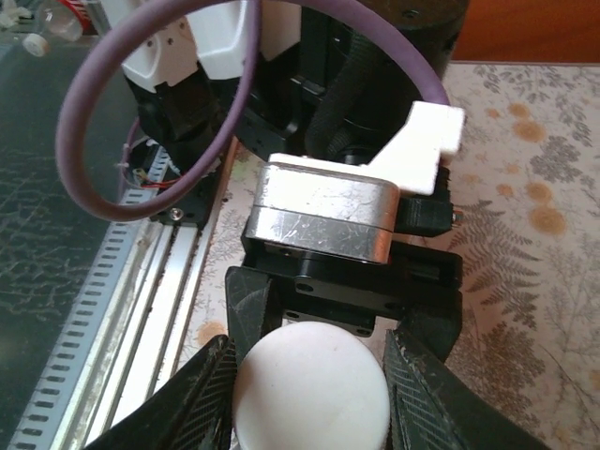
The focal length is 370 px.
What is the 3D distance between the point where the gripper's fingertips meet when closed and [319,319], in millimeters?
104

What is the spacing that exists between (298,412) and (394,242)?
97 millimetres

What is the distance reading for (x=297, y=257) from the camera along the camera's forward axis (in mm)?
173

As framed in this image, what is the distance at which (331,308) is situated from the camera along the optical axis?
195 mm

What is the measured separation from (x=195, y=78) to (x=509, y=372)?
417mm

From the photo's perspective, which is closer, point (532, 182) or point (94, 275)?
point (94, 275)

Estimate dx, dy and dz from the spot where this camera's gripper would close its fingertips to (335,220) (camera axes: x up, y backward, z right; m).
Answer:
(0.034, -0.004, 0.007)

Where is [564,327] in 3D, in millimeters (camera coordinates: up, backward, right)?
(-97, -352, 257)

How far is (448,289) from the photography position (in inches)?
6.03

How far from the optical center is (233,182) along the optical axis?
47.2cm

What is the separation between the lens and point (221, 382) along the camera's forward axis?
0.284ft

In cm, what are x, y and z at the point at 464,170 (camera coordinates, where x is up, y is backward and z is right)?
(7.4, -46.3, 20.8)

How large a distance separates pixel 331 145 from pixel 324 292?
81 mm

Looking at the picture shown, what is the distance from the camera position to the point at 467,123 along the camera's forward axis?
0.507m

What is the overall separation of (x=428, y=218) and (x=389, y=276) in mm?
56

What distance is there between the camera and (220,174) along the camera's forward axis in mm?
475

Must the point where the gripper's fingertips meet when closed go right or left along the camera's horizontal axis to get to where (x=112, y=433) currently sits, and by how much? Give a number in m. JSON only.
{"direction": "left", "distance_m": 0.030}

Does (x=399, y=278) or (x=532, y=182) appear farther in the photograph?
(x=532, y=182)

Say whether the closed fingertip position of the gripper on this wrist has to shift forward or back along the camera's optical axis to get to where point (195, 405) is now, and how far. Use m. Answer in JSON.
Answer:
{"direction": "back", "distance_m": 0.028}

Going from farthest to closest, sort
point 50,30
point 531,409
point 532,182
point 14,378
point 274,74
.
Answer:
point 50,30 → point 532,182 → point 14,378 → point 531,409 → point 274,74

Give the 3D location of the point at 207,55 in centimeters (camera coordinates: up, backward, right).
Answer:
(10.5, -22.0, -5.7)

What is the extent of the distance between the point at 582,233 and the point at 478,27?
0.384m

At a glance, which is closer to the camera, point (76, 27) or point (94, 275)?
point (94, 275)

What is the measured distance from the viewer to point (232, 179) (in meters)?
0.474

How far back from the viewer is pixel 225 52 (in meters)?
0.210

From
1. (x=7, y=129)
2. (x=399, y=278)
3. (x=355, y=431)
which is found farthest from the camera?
(x=7, y=129)

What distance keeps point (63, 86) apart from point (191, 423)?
0.689 metres
